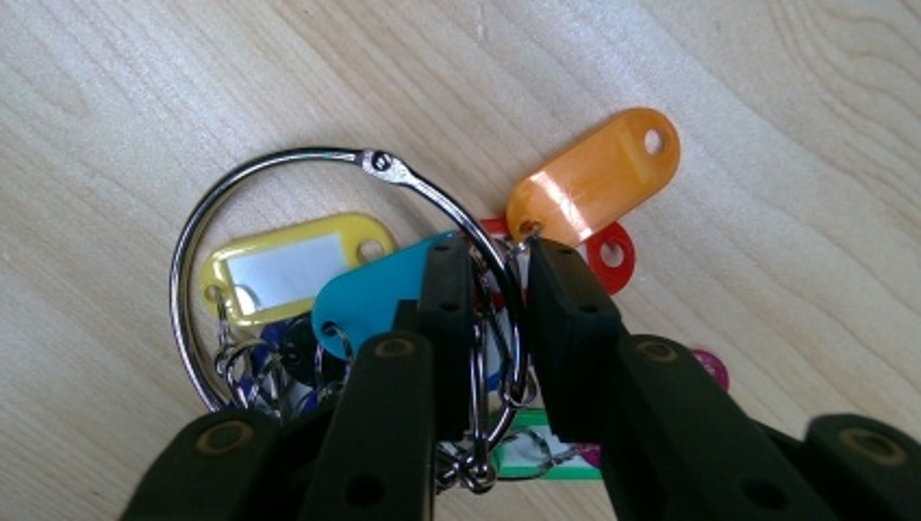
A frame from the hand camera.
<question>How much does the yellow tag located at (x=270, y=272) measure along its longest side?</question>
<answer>about 2.0 inches</answer>
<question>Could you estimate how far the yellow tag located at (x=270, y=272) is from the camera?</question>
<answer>about 4.3 inches</answer>
